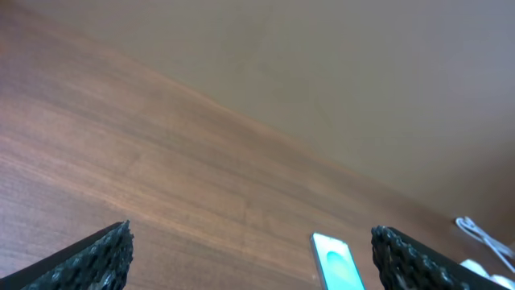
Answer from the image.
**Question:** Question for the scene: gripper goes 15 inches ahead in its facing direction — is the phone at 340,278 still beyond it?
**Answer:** no

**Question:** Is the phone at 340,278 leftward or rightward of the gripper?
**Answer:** right

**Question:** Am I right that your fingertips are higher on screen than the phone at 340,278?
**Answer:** yes

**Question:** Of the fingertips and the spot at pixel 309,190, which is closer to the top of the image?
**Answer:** the spot at pixel 309,190

